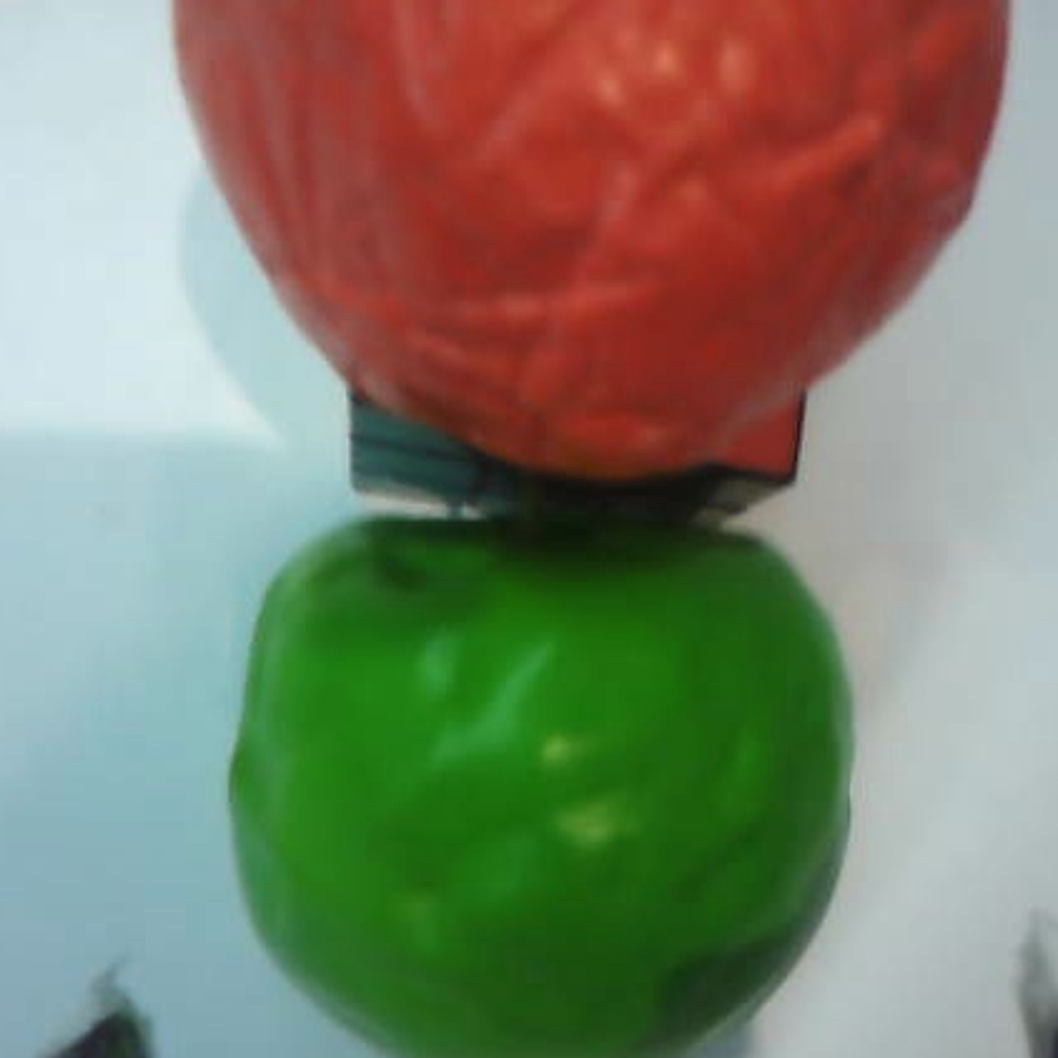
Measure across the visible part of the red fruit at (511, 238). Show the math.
True size: about 5.8 cm
Edge pixels: (249, 238), (946, 238)
Size in pixels = 946 - 249 = 697 px
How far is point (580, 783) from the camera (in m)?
0.114
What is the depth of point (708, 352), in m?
0.087
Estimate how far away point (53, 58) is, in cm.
18.1
